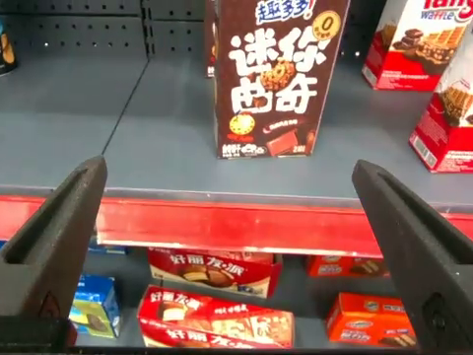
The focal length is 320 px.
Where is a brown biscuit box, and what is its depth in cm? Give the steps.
Position in the image: (280, 35)
Endpoints: (215, 79), (329, 79)
Apparent size = 329 − 215 = 114 px
Actual size ≈ 9.0 cm
Distance = focal length × actual size ÷ apparent size = 320 × 9.0 ÷ 114 = 25.3 cm
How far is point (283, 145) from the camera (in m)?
0.289
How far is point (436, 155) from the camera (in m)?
0.273
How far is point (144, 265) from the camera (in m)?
0.658
